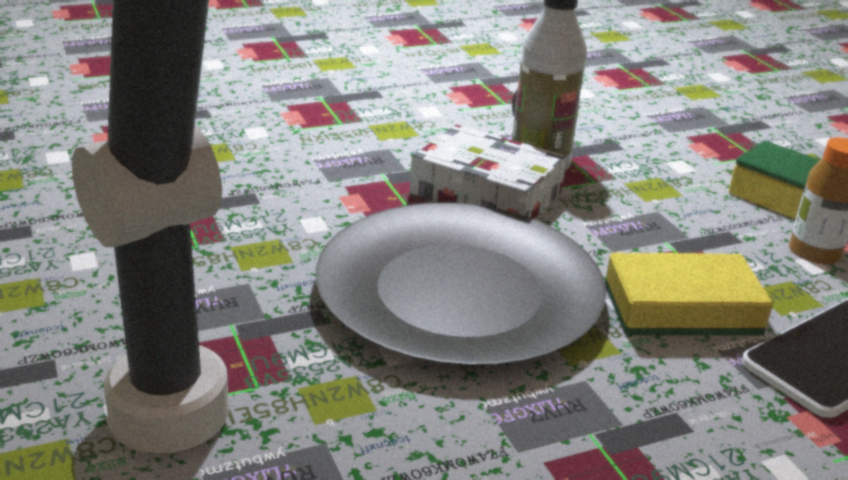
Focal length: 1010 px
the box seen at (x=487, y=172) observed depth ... 33 in.
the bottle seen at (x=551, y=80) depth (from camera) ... 35 in.
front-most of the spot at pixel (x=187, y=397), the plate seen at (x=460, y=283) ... The spot at pixel (x=187, y=397).
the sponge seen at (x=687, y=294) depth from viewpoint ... 28 in.
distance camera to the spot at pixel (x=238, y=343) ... 27 in.
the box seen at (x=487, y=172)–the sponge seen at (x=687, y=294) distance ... 8 in.
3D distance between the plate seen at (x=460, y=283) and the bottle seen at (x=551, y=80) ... 9 in.
